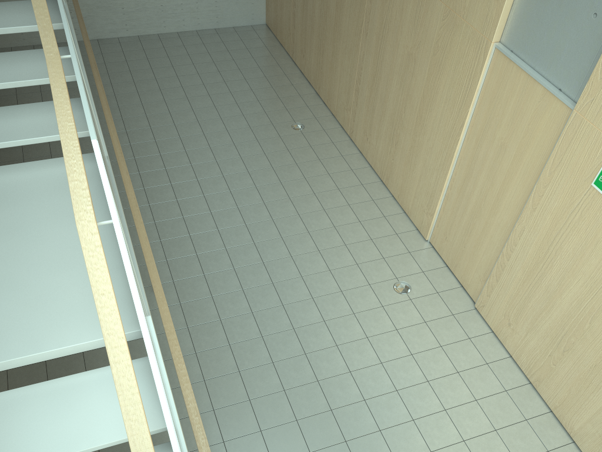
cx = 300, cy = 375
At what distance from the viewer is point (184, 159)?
634 centimetres

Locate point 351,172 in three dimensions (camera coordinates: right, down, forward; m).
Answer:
(0.65, -2.59, 6.39)

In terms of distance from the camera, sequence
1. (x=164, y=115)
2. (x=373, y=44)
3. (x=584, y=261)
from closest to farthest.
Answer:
(x=584, y=261)
(x=373, y=44)
(x=164, y=115)

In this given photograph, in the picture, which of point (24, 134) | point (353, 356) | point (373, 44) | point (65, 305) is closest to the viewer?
point (65, 305)

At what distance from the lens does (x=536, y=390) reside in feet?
15.2

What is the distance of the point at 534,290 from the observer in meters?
4.30

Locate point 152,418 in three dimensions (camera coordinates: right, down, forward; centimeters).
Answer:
(-78, 23, 262)

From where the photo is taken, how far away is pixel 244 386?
4462 millimetres

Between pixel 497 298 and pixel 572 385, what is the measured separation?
3.61ft

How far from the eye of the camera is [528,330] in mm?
4504

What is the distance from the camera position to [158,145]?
6.49 m

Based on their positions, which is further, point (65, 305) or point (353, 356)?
point (353, 356)

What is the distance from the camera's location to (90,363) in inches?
178

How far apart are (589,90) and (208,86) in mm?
5750

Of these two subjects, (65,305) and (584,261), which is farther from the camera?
(584,261)

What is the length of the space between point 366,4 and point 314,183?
6.43 ft

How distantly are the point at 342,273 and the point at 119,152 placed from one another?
2.52 meters

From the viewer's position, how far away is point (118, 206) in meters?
3.15

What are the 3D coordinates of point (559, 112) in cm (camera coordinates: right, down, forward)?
(189, -192, 365)

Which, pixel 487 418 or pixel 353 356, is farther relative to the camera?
pixel 353 356

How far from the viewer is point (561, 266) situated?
3957mm

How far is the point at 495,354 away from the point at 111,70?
22.9ft

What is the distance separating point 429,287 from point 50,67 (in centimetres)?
382
